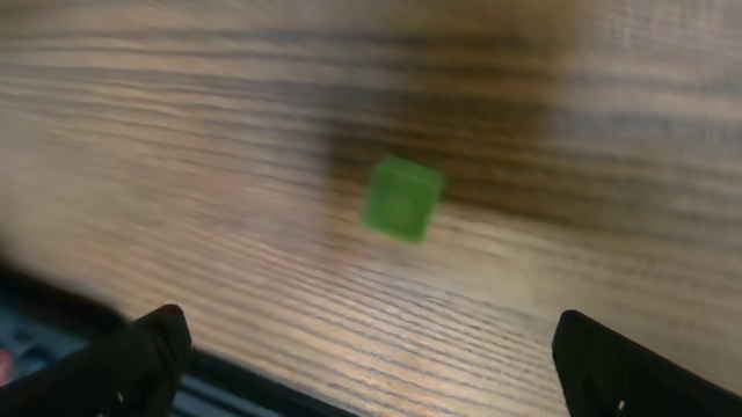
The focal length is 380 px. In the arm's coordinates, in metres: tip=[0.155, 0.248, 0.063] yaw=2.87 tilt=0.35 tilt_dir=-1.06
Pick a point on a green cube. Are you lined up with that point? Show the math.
Green cube: pixel (402, 200)
Where the gripper would land: (415, 238)
Offset right in the image ~ -0.002 m
Offset up in the image ~ 0.023 m
Image right, in the arm's axes = (cos(yaw), sin(yaw)) = (cos(2.87), sin(2.87)) = (-0.963, 0.268)
Image up, in the arm's axes = (-sin(yaw), cos(yaw)) = (-0.268, -0.963)
Move = offset right * image right + offset up * image up = -0.002 * (-0.963, 0.268) + 0.023 * (-0.268, -0.963) = (-0.004, -0.023) m
New position = tip + move = (0.155, 0.248) + (-0.004, -0.023) = (0.151, 0.225) m
Length of the move = sqrt((-0.004)**2 + (-0.023)**2) = 0.023 m
Lined up (within 0.02 m)? 0.023 >= 0.02, so no
